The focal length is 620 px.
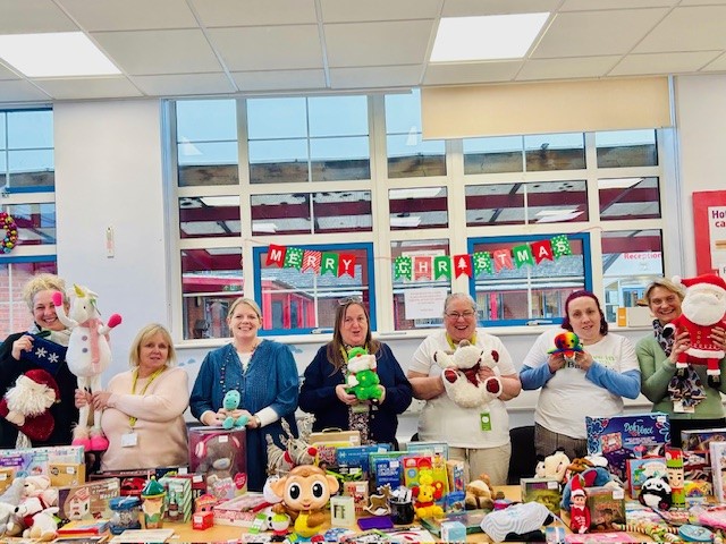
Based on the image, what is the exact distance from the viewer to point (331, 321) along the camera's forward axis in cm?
477

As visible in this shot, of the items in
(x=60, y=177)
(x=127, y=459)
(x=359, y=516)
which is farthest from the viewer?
(x=60, y=177)

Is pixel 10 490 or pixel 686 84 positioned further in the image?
pixel 686 84

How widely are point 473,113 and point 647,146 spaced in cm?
145

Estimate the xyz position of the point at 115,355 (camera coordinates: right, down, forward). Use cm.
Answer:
(-175, 59, 440)

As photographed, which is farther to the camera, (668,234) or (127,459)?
(668,234)

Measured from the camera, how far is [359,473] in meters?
2.38

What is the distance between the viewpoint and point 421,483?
231 centimetres

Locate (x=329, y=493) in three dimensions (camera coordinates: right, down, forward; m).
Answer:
(-0.12, 0.79, 2.21)

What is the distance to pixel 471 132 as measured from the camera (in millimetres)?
4562

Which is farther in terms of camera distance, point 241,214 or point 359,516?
point 241,214

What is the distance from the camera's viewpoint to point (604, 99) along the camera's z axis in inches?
179

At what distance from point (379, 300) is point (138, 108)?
88.3 inches

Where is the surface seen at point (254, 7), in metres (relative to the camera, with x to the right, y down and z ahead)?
(-0.56, -1.36, 3.21)

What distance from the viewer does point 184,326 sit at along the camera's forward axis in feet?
15.5

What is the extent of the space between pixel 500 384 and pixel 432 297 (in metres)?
1.65

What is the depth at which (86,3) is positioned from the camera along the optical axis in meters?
3.10

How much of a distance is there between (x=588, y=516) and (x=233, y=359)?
1.80 metres

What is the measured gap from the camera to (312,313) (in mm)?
4754

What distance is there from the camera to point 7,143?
4.81 m

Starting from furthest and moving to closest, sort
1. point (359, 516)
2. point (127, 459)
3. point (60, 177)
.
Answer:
point (60, 177)
point (127, 459)
point (359, 516)

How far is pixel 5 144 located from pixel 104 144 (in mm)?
979

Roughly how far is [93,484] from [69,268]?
2424 mm
